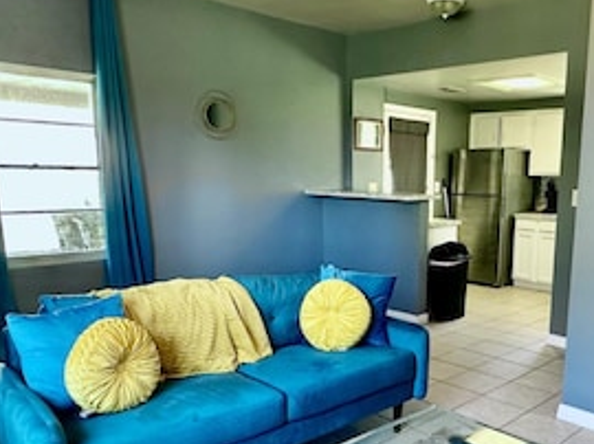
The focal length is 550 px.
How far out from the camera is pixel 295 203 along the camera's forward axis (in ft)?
17.9

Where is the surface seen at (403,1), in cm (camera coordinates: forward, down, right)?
(442, -170, 89)

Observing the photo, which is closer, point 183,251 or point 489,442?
point 489,442

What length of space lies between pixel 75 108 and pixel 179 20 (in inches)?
40.3

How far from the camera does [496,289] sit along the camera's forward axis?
20.7ft

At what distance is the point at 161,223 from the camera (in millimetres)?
4689

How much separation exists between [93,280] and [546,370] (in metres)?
3.36

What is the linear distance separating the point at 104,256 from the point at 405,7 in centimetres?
304

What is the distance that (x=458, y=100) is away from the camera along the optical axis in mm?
6879

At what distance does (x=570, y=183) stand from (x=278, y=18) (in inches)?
115

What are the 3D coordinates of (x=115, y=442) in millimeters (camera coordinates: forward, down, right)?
(1963, 763, -584)

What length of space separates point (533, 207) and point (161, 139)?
14.4 ft

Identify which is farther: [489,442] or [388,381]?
[388,381]

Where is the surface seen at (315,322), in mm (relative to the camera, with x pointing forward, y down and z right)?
(2821, 527, 124)

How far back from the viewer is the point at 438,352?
409 cm

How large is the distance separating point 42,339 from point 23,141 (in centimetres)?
240

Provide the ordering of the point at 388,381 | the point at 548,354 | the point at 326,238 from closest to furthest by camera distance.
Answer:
the point at 388,381 < the point at 548,354 < the point at 326,238

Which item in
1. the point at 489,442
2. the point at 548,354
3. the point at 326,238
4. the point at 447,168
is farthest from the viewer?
the point at 447,168

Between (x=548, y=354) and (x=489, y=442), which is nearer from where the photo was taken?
(x=489, y=442)

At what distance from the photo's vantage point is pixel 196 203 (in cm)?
486

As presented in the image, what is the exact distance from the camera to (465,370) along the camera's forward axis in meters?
3.63

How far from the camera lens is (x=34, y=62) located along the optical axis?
4.18 metres

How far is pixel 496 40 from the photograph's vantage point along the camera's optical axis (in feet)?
14.1
